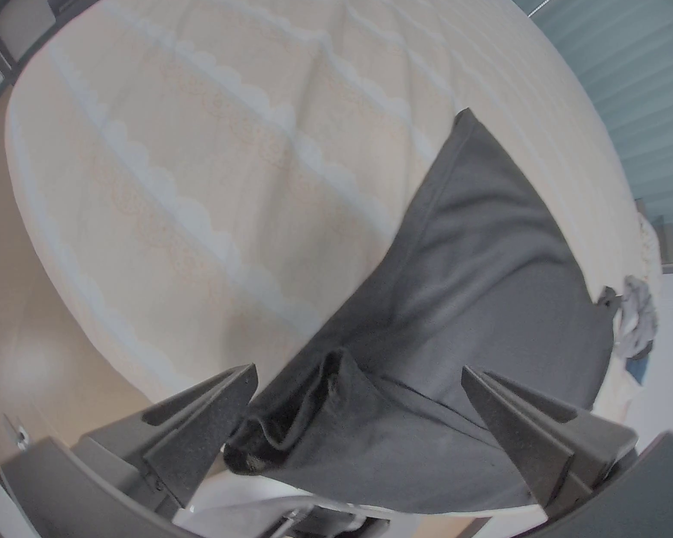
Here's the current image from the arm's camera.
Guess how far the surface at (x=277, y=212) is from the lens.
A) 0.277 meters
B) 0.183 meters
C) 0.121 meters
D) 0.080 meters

C

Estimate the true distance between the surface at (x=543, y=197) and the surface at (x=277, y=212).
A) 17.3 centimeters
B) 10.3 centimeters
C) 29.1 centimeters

C

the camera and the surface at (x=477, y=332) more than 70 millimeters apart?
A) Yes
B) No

A

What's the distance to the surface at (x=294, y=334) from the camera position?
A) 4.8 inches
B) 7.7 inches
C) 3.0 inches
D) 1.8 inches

A

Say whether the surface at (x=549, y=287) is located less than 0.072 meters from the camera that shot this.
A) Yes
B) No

B

